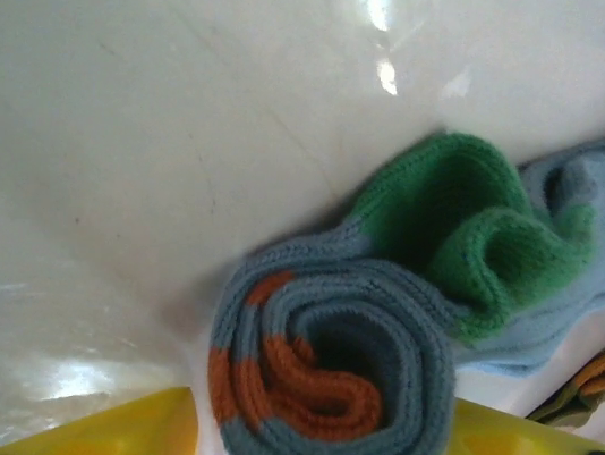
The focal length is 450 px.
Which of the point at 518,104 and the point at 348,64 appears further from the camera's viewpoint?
the point at 518,104

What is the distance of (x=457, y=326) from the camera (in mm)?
72

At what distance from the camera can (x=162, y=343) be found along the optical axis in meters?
0.08

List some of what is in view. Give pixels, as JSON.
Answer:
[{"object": "grey-blue sock", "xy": [331, 369]}]

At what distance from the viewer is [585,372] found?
0.28m

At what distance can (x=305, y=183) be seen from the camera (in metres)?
0.07

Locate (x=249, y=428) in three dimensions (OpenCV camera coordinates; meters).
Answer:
(-0.007, 0.026, 0.057)

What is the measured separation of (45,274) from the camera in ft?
0.20

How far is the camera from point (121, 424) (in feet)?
0.23

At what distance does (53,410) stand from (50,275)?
3.3 centimetres

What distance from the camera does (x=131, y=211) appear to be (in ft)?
0.20

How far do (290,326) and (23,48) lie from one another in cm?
4.7

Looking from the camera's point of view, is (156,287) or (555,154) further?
(555,154)

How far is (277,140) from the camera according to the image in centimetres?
6.4

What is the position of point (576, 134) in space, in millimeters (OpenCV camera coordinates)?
(61, -21, 102)

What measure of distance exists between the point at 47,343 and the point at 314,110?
0.05 m

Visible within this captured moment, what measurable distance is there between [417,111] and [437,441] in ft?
0.17
